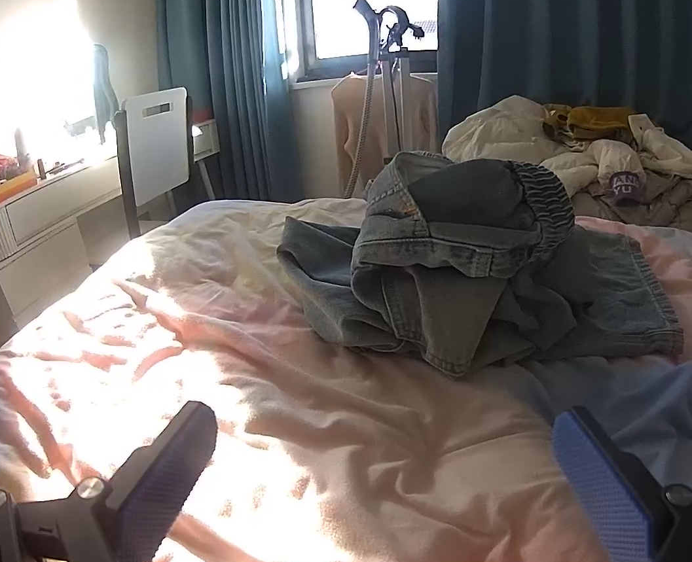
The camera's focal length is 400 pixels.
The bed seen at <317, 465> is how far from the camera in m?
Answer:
It's about 0.251 metres away.
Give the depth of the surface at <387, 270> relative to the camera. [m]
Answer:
Maybe 0.321 metres.
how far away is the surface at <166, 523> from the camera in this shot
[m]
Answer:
0.077 metres.
